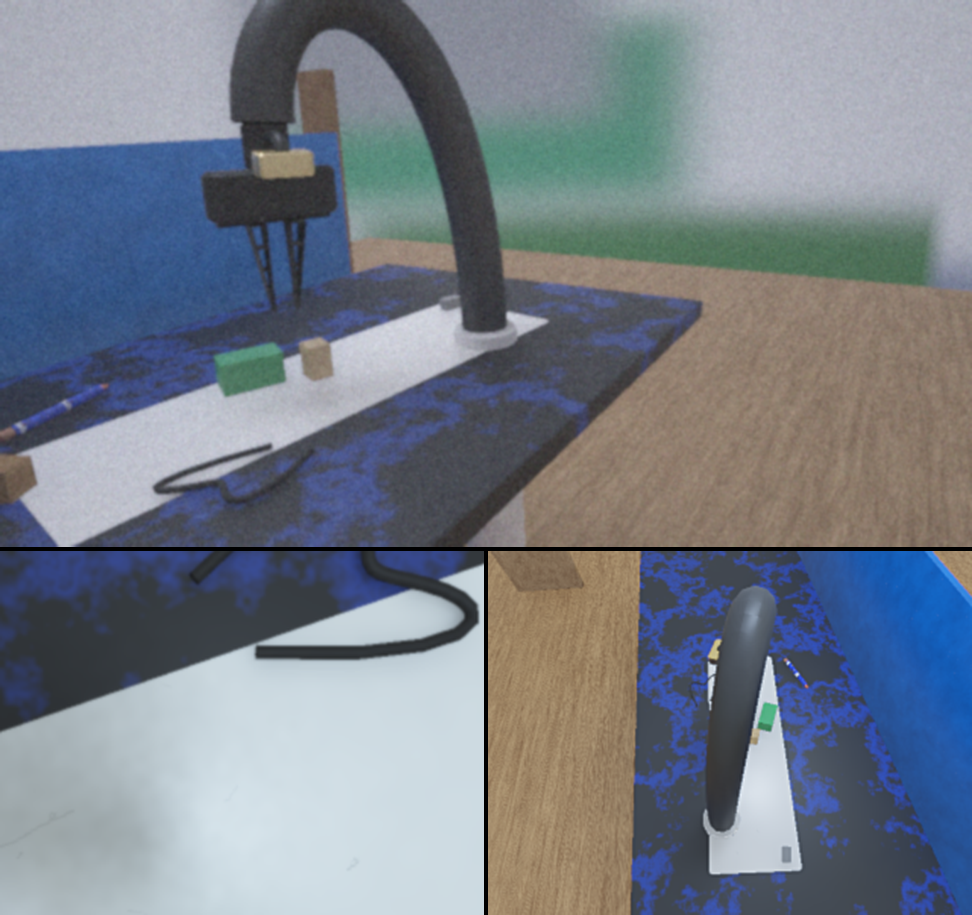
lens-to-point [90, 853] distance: 24.5 centimetres
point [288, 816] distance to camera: 26.5 centimetres
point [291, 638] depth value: 27.0 centimetres
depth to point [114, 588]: 25.5 centimetres
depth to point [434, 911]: 27.6 centimetres
